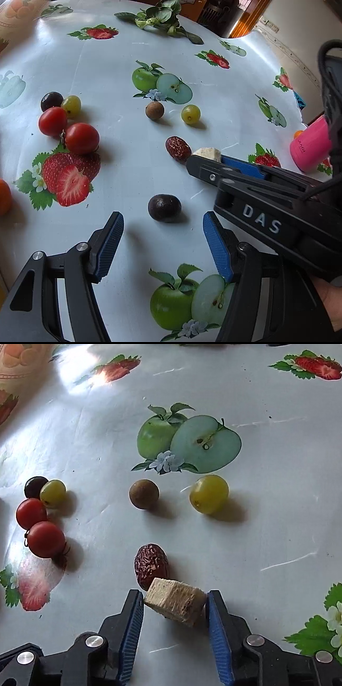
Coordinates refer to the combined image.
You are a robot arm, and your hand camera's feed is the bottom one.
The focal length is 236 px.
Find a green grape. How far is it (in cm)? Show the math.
Position in the image: (209, 494)
Opposite edges: (194, 509), (224, 479)
Size in the image = √((224 − 194)² + (509 − 479)²) = 42 px
Real size ≈ 2.7 cm
Distance from the camera = focal length × real size / size in the image = 236 × 2.7 / 42 = 15.2 cm
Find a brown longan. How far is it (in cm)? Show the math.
Position in the image: (144, 495)
Opposite edges: (129, 489), (158, 499)
Size in the image = √((158 − 129)² + (499 − 489)²) = 31 px
Real size ≈ 2.2 cm
Distance from the camera = focal length × real size / size in the image = 236 × 2.2 / 31 = 16.7 cm
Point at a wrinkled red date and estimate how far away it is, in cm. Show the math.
Position in the image: (151, 566)
Opposite edges: (134, 571), (167, 561)
Size in the image = √((167 − 134)² + (571 − 561)²) = 34 px
Real size ≈ 2.1 cm
Distance from the camera = focal length × real size / size in the image = 236 × 2.1 / 34 = 14.6 cm
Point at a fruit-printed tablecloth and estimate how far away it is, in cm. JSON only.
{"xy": [300, 488], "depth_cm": 14.2}
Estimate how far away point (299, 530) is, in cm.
13.0
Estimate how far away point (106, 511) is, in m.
0.183
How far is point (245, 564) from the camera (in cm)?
13.3
